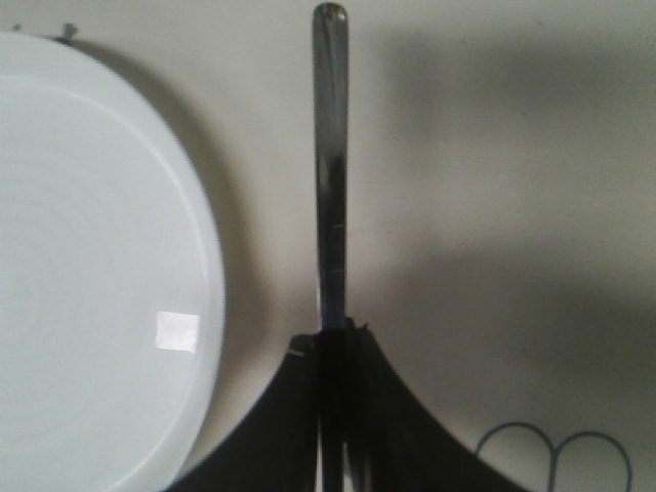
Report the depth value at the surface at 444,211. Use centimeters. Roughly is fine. 16 cm
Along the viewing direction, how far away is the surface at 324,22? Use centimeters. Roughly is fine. 10 cm
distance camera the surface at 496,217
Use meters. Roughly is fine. 0.16 m
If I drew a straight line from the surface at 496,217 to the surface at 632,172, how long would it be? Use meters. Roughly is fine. 0.04 m
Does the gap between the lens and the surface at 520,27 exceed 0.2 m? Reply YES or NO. NO
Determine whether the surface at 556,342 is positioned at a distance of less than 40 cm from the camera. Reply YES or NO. YES
